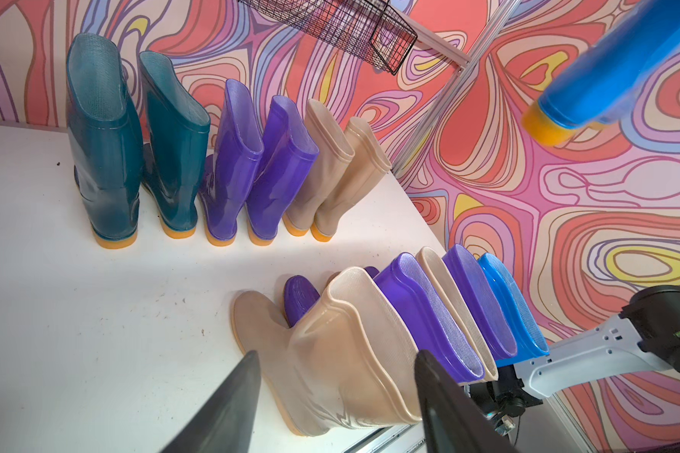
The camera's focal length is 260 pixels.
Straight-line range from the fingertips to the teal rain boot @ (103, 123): 34.2 cm.
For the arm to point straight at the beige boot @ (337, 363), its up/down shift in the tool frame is 17.3 cm down.
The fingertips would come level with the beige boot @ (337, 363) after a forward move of 12.5 cm.
